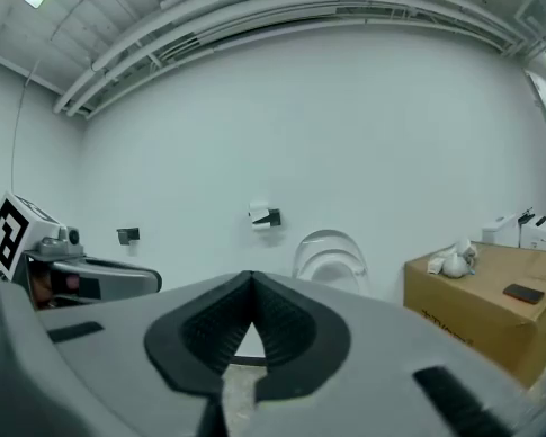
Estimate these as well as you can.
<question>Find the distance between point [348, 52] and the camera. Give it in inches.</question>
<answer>35.0 in or so.</answer>
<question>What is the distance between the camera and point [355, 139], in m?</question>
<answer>It's roughly 0.940 m from the lens.</answer>
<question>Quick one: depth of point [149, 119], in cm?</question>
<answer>110.9 cm or so.</answer>
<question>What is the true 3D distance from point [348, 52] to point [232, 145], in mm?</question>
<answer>~1184 mm</answer>
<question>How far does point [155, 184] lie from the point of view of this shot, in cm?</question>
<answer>The depth is 111.9 cm.</answer>
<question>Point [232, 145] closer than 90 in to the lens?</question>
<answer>yes</answer>
